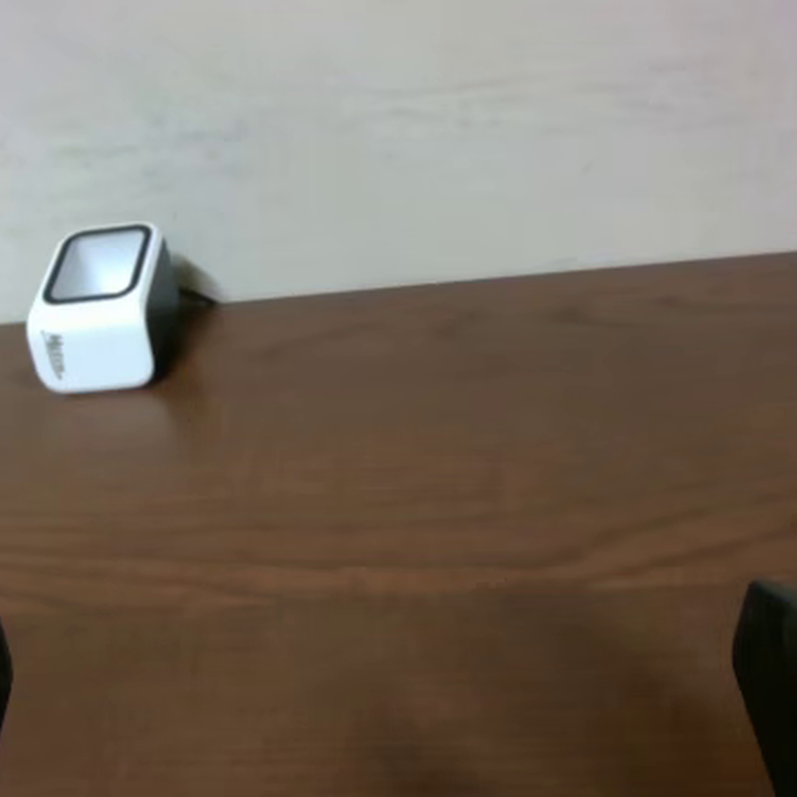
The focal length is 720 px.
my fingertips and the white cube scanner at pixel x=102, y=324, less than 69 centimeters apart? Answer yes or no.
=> Yes.
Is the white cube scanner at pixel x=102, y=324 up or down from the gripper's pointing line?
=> Down.
